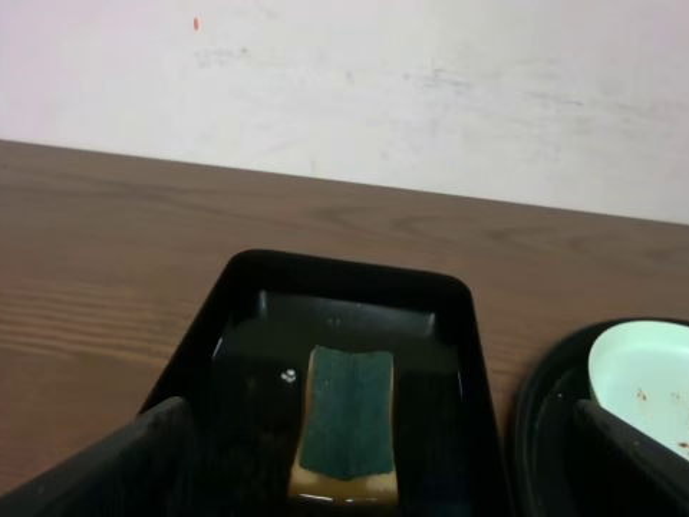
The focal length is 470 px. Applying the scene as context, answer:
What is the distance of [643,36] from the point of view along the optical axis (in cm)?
48.2

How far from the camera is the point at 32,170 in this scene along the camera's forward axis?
54.1cm

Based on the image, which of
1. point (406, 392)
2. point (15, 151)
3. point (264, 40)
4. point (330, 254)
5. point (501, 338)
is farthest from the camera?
point (15, 151)

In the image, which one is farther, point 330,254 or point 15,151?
point 15,151

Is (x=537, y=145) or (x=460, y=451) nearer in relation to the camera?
(x=460, y=451)

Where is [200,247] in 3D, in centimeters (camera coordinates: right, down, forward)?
(-13.1, -1.0, 43.8)

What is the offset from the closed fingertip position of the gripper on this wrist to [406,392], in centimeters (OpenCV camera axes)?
(3.6, 5.6, 21.4)

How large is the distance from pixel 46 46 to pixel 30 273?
0.289 metres

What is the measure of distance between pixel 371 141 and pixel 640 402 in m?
0.390

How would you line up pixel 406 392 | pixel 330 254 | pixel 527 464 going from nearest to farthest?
pixel 527 464
pixel 406 392
pixel 330 254

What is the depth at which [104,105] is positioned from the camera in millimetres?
555

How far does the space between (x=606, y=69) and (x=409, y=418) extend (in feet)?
1.501

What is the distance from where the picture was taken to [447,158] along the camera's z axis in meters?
0.568

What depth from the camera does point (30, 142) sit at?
1.944 ft

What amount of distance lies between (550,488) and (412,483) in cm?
8.1

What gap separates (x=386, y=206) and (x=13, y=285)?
35.8 centimetres

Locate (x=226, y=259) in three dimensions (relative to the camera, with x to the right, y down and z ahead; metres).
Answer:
(-0.105, 0.001, 0.427)

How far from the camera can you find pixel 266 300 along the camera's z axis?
37.5 centimetres

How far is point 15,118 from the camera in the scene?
1.883 ft

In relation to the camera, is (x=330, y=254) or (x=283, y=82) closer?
(x=330, y=254)

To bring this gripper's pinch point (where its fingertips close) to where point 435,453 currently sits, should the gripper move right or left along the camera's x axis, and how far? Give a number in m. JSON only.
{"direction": "right", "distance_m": 0.048}

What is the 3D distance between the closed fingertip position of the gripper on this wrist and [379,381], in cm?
18.3

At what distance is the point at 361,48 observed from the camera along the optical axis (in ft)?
1.654

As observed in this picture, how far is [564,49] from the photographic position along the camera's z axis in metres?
0.494

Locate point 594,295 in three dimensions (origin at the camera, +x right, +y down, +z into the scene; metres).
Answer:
(0.243, 0.036, 0.433)

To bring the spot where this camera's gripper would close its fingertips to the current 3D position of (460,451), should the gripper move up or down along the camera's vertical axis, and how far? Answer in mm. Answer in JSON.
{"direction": "down", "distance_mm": 82}

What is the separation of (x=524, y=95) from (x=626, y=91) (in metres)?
0.120
